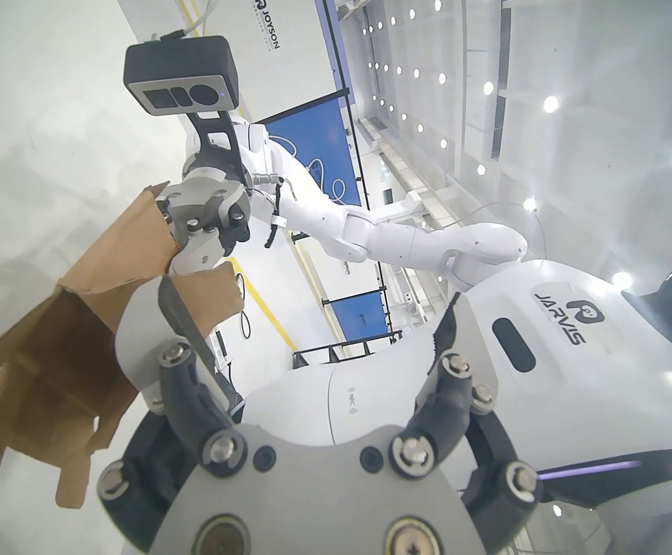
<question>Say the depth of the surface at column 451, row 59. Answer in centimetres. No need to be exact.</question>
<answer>442 cm</answer>
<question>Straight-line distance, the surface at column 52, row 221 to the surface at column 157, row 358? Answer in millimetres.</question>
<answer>290 mm</answer>
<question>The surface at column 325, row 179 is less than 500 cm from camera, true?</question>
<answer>yes</answer>
